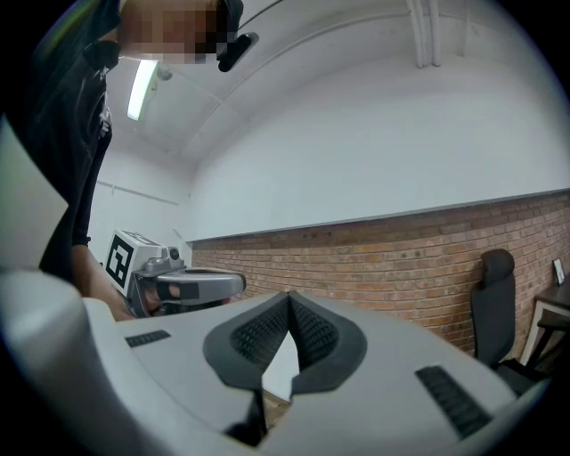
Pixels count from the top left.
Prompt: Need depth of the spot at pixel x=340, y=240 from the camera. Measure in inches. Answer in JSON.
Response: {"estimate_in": 33.9}

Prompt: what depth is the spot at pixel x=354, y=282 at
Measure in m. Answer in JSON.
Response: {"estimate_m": 0.760}

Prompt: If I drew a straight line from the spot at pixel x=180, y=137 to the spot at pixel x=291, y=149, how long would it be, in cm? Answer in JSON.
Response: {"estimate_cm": 232.1}

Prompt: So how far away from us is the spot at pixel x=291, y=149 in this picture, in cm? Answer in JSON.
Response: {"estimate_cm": 105.2}

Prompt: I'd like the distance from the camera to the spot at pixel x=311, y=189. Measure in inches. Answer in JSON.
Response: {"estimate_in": 34.9}

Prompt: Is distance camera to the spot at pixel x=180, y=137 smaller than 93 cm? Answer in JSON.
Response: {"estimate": false}

